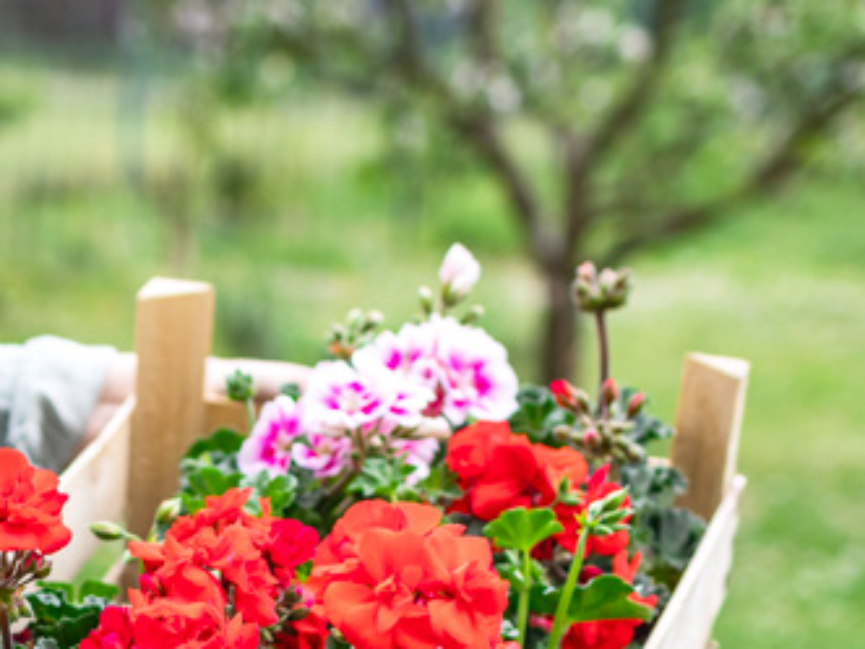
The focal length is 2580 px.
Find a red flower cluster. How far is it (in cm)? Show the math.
Position in the image: (410, 585)
Edges: (319, 548), (501, 621)
Size in the image = √((501 − 319)² + (621 − 548)²) = 196 px
Physical size ≈ 7.9 cm
Distance from the camera = focal length × physical size / size in the image = 2580 × 7.9 / 196 = 104.0 cm
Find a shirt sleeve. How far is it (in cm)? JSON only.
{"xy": [9, 397], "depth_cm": 143.2}
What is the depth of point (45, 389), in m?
1.434
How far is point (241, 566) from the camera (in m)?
1.067
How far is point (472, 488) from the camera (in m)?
1.290
